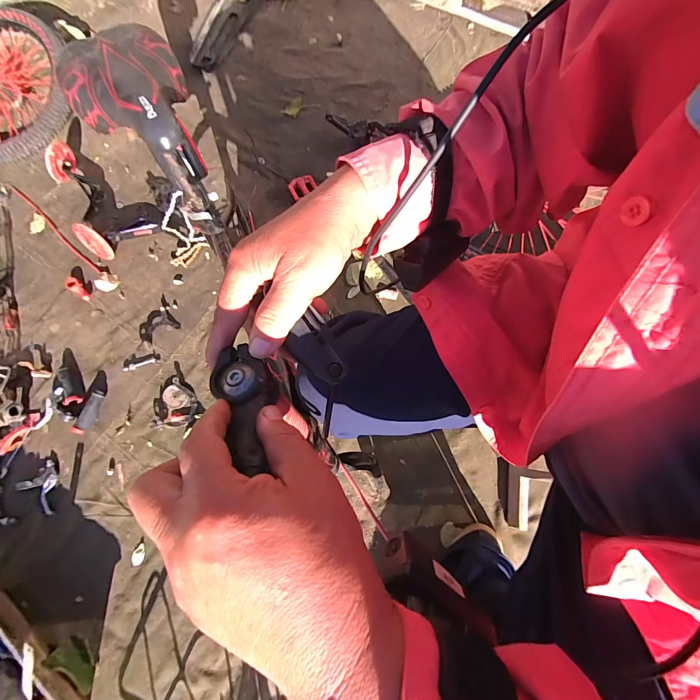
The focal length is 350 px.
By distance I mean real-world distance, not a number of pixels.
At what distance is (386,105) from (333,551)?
3.873 ft

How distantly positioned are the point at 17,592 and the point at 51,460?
25.1cm

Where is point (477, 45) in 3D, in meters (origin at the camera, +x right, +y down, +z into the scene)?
(0.386, -0.921, 1.044)

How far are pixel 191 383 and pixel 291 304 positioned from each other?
2.328ft

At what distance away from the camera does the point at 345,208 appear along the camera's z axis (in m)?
0.232

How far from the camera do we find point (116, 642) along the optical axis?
0.664 m

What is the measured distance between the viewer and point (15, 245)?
96.6 centimetres

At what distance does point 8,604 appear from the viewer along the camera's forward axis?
65.1 cm

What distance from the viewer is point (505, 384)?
323mm

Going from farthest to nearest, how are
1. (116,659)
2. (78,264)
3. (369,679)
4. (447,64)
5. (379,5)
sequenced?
(379,5)
(447,64)
(78,264)
(116,659)
(369,679)

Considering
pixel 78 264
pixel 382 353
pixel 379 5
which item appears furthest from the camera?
pixel 379 5

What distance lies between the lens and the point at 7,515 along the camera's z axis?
29.07 inches

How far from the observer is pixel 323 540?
0.497 ft

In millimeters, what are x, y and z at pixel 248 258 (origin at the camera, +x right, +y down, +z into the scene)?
(-67, -61, 230)

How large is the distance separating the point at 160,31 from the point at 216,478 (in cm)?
160.6

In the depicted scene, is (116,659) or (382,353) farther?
(116,659)

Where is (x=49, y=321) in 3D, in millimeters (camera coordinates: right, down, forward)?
(-776, -73, 893)

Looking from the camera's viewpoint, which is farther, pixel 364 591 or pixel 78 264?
pixel 78 264

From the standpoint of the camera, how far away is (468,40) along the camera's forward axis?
1.042m

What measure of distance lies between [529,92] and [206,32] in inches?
56.02

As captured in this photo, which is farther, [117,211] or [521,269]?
[117,211]

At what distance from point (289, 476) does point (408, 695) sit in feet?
0.310

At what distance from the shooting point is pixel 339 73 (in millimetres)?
1093
